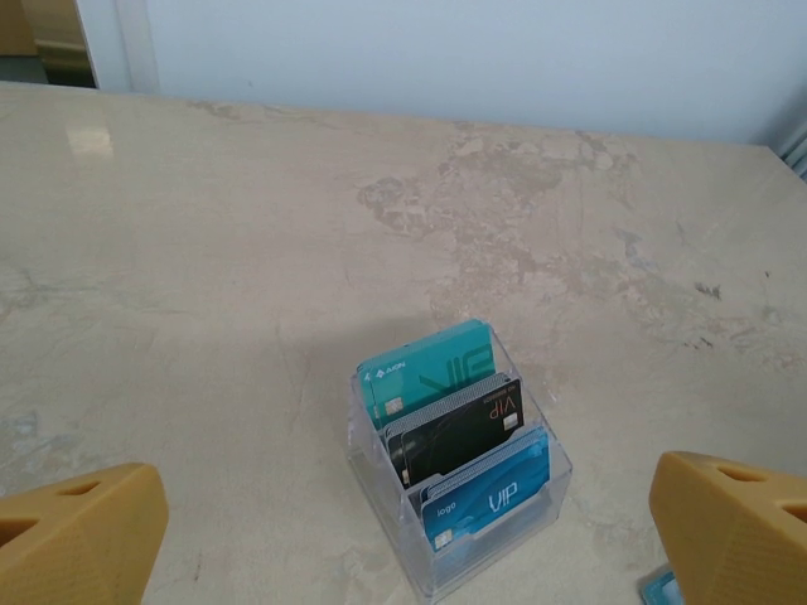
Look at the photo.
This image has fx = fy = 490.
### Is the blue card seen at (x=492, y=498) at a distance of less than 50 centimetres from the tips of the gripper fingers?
Yes.

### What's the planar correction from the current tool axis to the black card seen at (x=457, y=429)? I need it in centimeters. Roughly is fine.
It's 3 centimetres to the right and 12 centimetres down.

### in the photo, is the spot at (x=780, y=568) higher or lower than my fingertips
In the photo, the spot at (x=780, y=568) appears lower than the fingertips.

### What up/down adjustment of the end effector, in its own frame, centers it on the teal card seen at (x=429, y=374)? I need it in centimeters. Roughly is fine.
In the tool frame, the vertical correction needed to align with the teal card seen at (x=429, y=374) is 9 centimetres down.

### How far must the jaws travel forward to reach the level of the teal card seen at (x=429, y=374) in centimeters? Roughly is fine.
About 17 centimetres along the axis.

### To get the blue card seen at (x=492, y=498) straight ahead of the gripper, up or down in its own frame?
In the gripper frame, the vertical direction toward the blue card seen at (x=492, y=498) is down.

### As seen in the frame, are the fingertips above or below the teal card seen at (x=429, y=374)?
The fingertips appear below the teal card seen at (x=429, y=374) in the frame.

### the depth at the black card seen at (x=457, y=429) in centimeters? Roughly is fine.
Somewhere near 28 centimetres.

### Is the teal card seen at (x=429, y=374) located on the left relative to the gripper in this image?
No.

